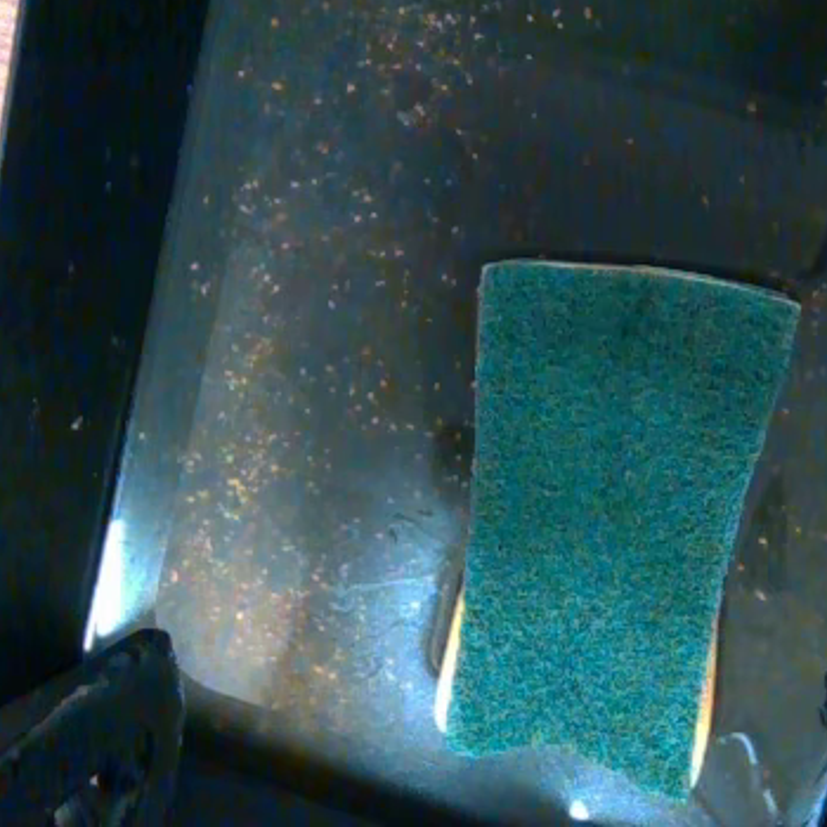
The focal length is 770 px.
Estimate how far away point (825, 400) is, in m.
0.154
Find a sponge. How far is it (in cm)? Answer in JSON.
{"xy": [632, 355], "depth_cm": 15.3}
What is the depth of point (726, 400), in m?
0.153
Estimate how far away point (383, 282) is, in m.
0.163
